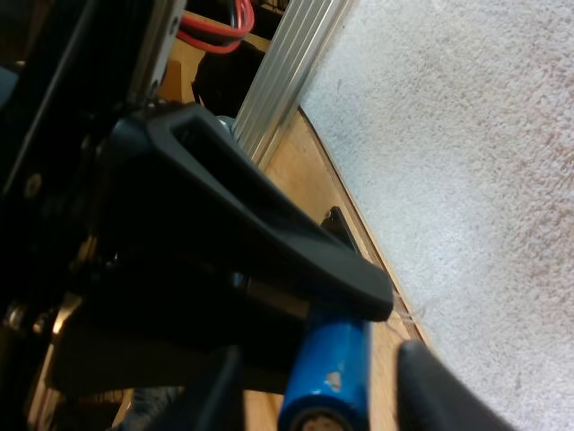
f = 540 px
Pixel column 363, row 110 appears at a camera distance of 16 inches.
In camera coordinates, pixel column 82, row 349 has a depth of 5 inches.
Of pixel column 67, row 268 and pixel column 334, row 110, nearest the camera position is pixel column 67, row 268.
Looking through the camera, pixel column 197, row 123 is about 5 inches away.
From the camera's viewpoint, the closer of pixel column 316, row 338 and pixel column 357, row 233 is pixel column 316, row 338.
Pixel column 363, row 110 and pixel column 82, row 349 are 13 inches apart.
